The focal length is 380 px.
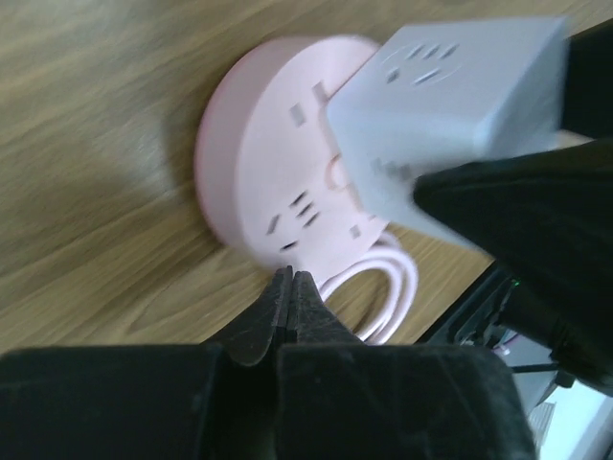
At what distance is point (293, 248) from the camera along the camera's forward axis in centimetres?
15.0

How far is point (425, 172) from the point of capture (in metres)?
0.121

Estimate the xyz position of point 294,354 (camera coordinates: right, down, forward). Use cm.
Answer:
(-0.1, 1.2, 3.7)

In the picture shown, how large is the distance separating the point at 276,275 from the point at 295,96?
0.206 ft

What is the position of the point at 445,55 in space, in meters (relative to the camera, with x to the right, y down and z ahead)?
(0.045, -0.059, 0.122)

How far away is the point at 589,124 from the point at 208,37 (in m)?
0.144

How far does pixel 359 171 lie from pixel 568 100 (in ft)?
0.266

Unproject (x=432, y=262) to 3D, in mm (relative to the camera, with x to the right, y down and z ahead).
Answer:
(98, 21, 298)

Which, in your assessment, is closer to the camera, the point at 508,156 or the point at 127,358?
the point at 127,358

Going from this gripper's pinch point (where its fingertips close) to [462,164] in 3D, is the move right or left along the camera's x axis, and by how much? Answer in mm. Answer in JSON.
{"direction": "right", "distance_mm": 50}

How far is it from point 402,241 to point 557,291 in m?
0.158

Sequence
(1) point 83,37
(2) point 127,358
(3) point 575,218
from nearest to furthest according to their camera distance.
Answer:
(2) point 127,358 → (3) point 575,218 → (1) point 83,37

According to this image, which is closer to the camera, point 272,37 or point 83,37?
point 83,37

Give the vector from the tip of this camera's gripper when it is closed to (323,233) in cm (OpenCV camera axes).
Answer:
(1.2, -1.7, 0.8)

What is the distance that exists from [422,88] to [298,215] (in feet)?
0.203

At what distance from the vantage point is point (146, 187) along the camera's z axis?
0.452 feet

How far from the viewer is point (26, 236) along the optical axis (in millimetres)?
119

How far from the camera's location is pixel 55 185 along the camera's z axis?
0.119 meters

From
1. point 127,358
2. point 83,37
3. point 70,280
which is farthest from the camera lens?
point 70,280

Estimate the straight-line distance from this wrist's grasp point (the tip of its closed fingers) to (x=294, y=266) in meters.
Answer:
0.005

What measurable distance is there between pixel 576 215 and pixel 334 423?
0.285ft

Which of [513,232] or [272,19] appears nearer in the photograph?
[513,232]

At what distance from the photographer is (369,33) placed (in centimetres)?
17.9

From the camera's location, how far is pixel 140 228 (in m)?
0.141

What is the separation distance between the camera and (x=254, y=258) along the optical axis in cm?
14.3

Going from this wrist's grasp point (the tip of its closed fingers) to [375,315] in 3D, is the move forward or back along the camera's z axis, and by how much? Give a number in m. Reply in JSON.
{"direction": "forward", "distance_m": 0.117}

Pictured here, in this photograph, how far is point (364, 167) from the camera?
141 millimetres
